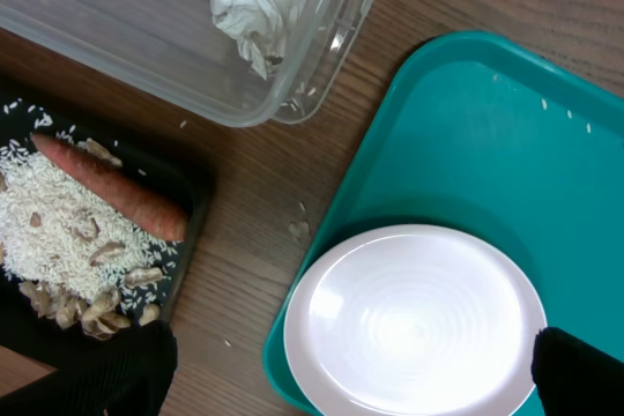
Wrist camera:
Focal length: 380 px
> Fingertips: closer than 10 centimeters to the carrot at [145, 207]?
no
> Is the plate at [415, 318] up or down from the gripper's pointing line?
down
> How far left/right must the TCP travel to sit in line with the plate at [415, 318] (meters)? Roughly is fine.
right: 0.05 meters
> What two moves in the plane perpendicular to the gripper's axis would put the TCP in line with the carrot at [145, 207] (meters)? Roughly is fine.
left: 0.14 meters, down: 0.04 meters
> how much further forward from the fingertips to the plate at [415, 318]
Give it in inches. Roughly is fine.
6 inches
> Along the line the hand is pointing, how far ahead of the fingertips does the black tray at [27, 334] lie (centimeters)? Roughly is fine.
16 centimeters
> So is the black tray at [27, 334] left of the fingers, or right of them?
left
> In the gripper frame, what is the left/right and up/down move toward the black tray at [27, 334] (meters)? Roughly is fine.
left: 0.27 meters, down: 0.15 meters
